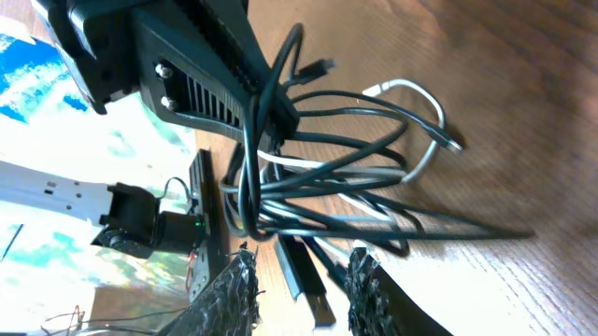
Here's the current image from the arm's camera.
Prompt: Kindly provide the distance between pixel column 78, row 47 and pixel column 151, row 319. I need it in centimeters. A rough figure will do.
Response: 162 cm.

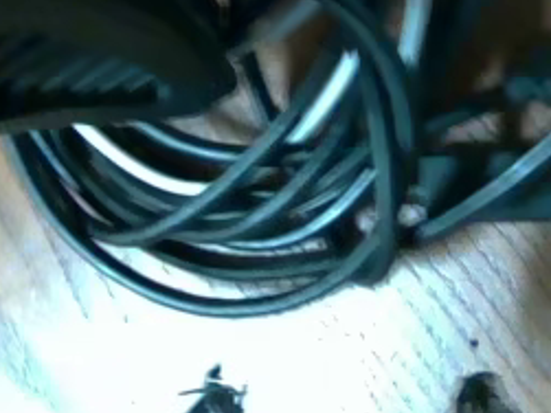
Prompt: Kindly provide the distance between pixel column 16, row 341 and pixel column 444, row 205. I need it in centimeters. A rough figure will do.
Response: 12 cm.

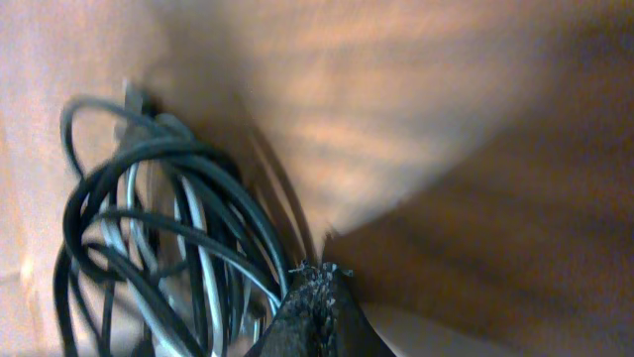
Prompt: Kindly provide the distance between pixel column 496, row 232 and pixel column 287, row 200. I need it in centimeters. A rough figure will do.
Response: 6 cm.

